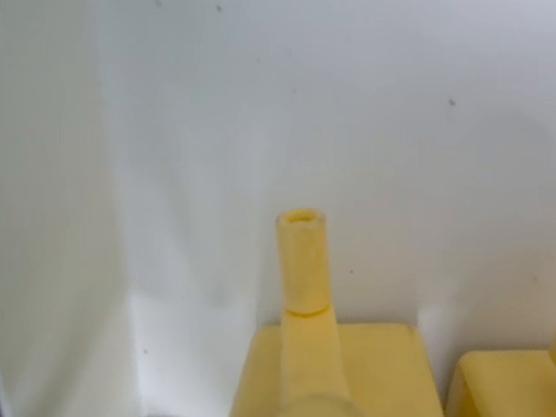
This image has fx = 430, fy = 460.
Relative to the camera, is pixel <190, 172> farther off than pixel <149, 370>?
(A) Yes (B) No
(B)
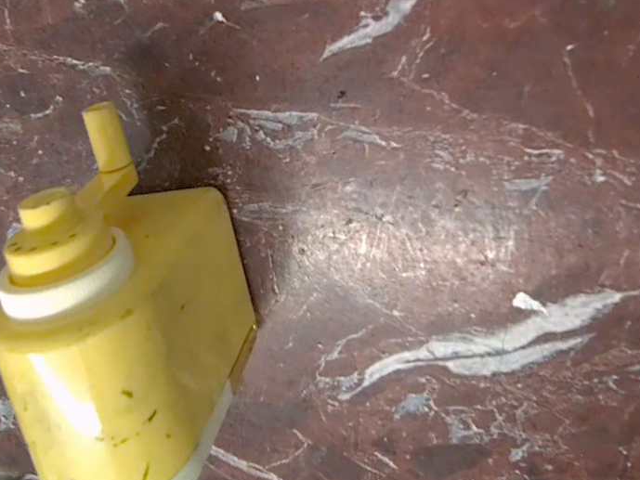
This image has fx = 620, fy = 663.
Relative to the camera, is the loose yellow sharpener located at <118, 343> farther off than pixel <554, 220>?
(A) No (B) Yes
(A)
